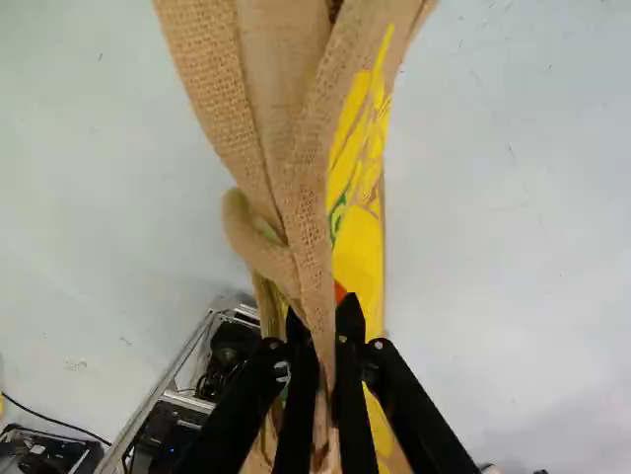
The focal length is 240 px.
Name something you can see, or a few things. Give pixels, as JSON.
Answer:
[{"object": "bag", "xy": [281, 109]}]

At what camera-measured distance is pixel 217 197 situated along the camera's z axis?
1.823 feet

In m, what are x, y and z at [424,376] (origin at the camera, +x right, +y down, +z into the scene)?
(0.327, 0.430, 0.781)

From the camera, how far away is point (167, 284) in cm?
66.7

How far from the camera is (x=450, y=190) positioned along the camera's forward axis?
53.0 cm

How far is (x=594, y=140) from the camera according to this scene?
0.471 metres

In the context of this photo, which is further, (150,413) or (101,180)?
(101,180)

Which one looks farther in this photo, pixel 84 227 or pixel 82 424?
pixel 82 424

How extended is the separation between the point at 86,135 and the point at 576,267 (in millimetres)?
1217

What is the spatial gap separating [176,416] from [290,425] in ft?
1.293

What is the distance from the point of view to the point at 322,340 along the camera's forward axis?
0.413 ft

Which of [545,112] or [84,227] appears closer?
[545,112]

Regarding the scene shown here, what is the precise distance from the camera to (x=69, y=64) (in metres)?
0.449

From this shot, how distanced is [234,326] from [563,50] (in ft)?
2.920

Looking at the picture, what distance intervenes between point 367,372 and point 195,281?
2.175ft

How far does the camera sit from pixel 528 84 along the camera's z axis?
0.437 meters

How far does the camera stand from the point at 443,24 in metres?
0.406

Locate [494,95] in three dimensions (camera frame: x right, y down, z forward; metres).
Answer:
(0.326, -0.293, 0.448)
